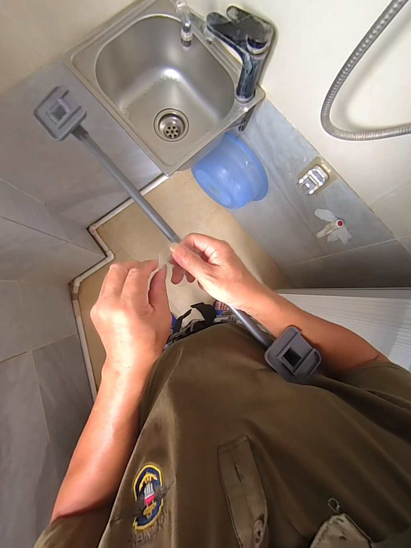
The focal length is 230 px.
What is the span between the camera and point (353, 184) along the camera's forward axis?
0.574m

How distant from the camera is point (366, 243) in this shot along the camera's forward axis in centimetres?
68.4

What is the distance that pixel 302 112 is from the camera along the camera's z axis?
0.545m

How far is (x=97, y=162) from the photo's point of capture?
0.960 metres

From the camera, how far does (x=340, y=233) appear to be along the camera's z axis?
70.1cm

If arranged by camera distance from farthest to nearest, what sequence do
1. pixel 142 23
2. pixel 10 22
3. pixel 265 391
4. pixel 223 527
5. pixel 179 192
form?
1. pixel 179 192
2. pixel 142 23
3. pixel 10 22
4. pixel 265 391
5. pixel 223 527

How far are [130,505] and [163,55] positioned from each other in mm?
956

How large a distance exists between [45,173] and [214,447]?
0.980m

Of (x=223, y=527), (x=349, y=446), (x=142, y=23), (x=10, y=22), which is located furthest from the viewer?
(x=142, y=23)

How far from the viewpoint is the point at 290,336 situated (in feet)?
1.008

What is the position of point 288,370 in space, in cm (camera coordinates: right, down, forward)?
(10.6, 12.3, 29.4)

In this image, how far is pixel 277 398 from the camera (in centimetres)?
24.7

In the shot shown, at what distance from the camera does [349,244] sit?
29.10 inches

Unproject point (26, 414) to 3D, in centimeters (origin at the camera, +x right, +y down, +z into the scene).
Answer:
(-62.8, 49.4, 81.3)

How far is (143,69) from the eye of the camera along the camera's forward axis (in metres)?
0.681

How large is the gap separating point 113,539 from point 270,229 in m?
1.102

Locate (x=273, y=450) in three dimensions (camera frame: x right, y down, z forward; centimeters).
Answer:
(6.0, 15.6, 20.4)

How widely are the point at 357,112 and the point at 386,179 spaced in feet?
0.511

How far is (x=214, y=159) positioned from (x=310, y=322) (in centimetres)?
67.8

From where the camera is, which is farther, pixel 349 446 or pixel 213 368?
pixel 213 368

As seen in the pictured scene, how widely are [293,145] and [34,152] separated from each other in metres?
0.779

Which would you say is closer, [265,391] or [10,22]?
[265,391]

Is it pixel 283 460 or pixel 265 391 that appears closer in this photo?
pixel 283 460
